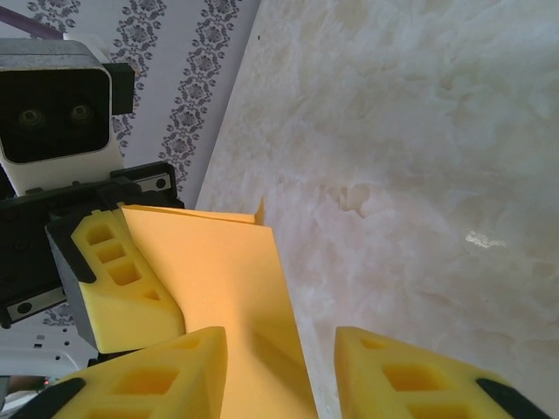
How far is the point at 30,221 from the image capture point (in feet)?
0.46

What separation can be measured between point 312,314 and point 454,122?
191 mm

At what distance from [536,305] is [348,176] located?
0.18 meters

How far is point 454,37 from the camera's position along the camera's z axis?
0.24 m

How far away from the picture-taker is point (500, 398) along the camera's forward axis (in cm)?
5.7

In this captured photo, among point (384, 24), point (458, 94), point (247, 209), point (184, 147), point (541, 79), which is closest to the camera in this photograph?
point (541, 79)

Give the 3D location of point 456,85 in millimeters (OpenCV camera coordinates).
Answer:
(119, -86, 230)

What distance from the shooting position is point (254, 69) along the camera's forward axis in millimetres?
618

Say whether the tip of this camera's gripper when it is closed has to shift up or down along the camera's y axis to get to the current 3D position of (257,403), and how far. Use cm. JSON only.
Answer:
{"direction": "down", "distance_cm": 2.0}

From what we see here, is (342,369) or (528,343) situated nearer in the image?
(342,369)

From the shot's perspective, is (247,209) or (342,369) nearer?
(342,369)

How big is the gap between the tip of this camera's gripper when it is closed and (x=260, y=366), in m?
0.009

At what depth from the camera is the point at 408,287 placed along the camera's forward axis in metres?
0.23

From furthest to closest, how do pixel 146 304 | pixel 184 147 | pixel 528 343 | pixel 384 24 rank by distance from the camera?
1. pixel 184 147
2. pixel 384 24
3. pixel 528 343
4. pixel 146 304

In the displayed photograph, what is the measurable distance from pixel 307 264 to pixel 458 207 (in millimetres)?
157

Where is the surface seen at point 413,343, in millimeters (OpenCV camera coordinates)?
(83, 81, 211)

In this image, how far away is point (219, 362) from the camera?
0.08 meters

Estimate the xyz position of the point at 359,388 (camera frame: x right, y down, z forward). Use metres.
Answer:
(0.016, 0.035, 0.067)

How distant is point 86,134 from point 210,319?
0.311 ft

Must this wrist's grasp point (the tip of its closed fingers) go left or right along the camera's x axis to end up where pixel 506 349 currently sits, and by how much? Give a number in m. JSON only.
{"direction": "right", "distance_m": 0.111}

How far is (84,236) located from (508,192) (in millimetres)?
207

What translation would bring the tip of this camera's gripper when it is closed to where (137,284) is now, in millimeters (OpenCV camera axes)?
(-53, -9, 32)

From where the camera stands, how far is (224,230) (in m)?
0.09

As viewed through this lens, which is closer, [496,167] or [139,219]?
[139,219]

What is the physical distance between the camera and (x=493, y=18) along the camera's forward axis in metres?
0.22

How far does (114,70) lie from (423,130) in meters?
0.20

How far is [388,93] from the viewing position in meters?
0.29
